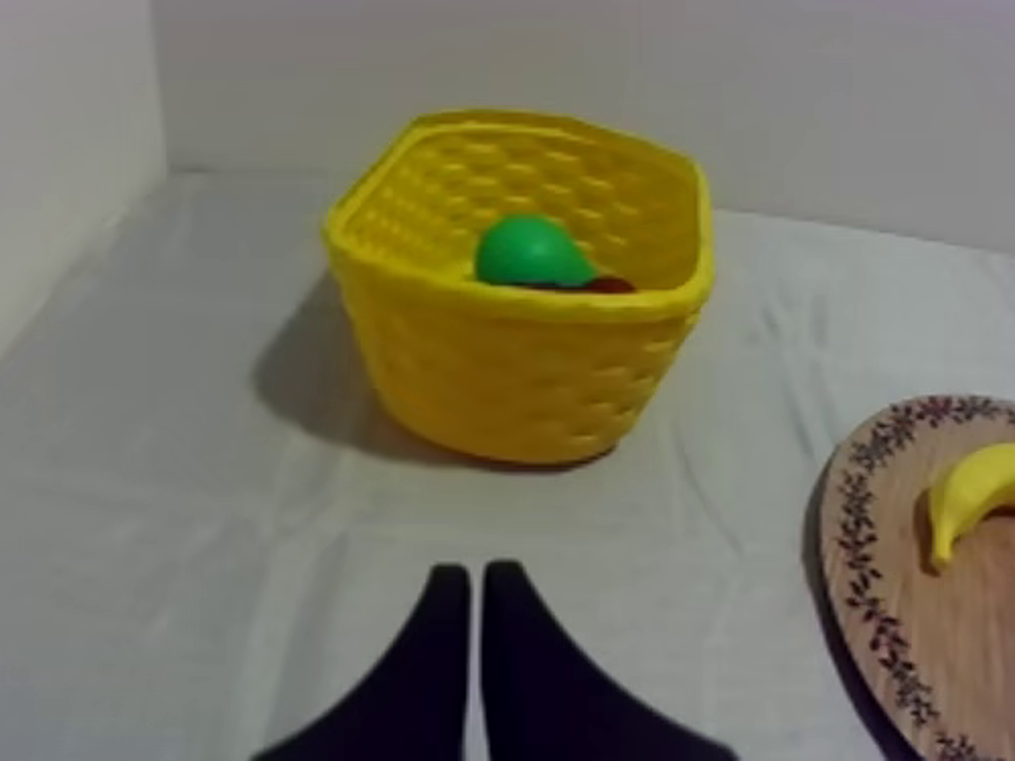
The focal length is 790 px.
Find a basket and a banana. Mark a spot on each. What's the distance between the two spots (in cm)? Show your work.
Basket: pixel (527, 304), depth ≈ 31.2 cm
Banana: pixel (1013, 490), depth ≈ 34.1 cm
Difference in the image plane ≈ 28.5 cm
Depth difference = 34.1 − 31.2 = 2.9 cm
Distance = √(difference in the image plane² + depth difference²) = √(28.5² + 2.9²) = 28.6 cm
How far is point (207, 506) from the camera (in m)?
0.362
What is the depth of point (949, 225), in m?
0.616
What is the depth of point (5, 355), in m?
0.457
